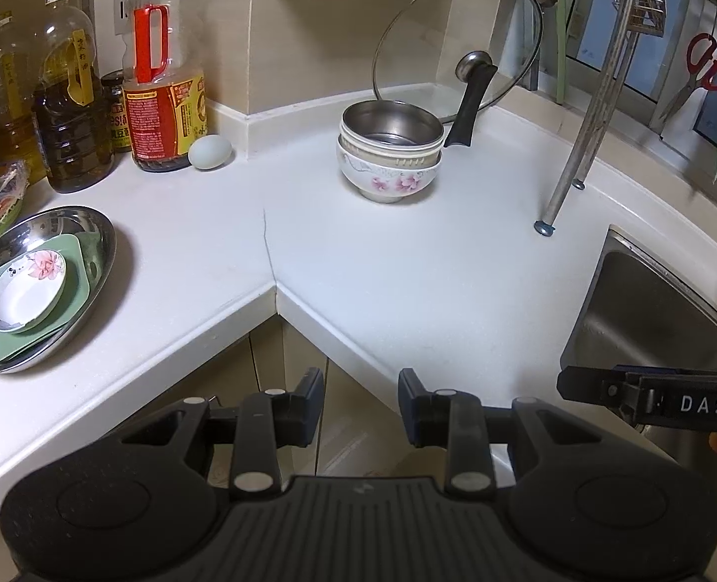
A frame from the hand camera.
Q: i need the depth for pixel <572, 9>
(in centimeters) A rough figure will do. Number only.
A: 53
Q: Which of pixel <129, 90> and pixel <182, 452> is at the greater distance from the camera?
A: pixel <129, 90>
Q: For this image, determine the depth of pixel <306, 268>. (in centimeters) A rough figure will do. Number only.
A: 34
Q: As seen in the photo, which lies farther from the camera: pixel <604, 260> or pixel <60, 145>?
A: pixel <604, 260>
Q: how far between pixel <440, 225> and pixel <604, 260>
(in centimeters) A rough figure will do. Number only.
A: 34
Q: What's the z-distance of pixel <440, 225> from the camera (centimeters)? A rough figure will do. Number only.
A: 42
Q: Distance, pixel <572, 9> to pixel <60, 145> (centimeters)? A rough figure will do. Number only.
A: 98
